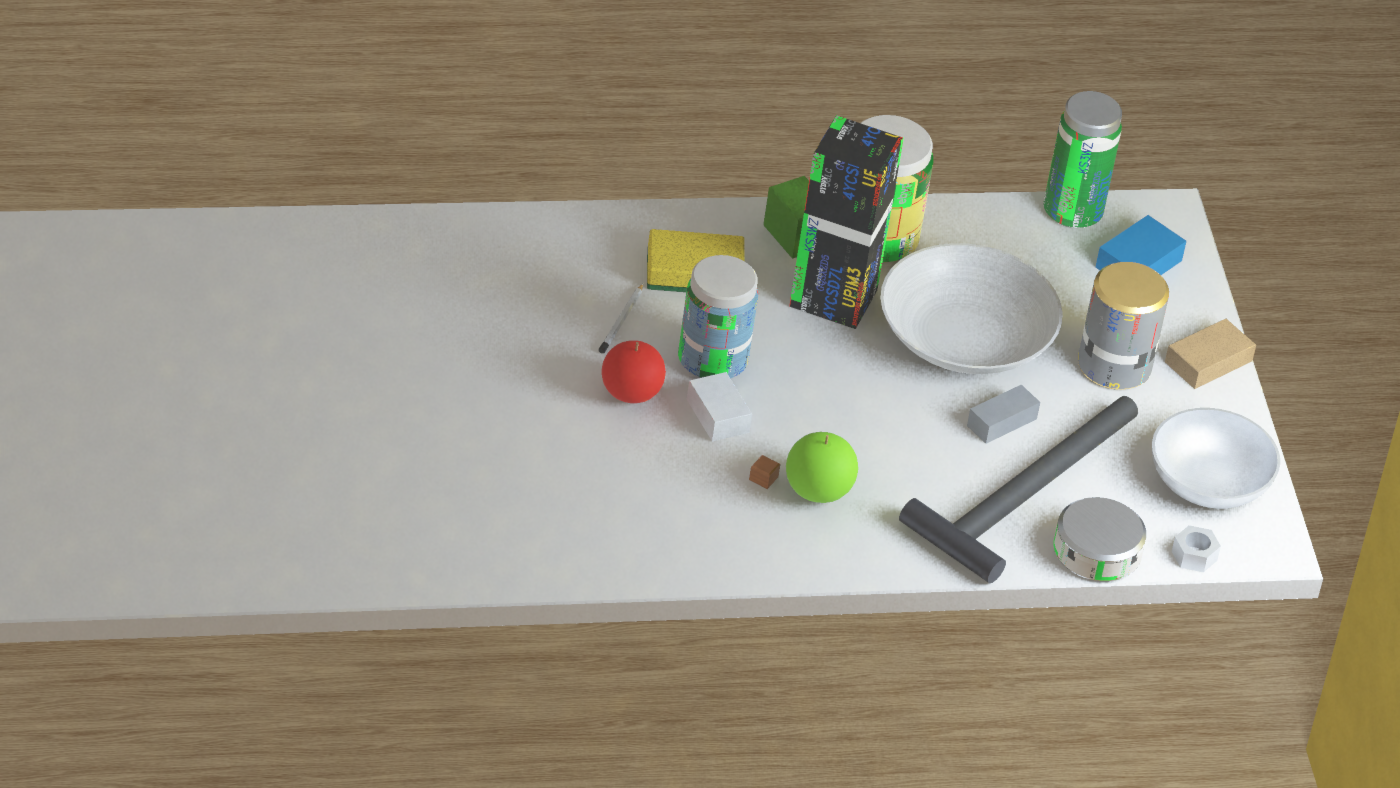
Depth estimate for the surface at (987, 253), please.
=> Approximately 5.01 meters.
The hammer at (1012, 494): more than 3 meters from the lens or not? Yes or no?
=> yes
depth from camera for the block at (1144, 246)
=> The block at (1144, 246) sits about 5.06 meters away.
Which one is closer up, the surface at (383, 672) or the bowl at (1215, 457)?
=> The bowl at (1215, 457), it seems.
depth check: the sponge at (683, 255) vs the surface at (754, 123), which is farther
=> It would be the surface at (754, 123).
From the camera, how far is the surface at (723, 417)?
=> Around 4.82 meters.
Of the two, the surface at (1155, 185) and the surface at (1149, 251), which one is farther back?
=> Looks like the surface at (1155, 185).
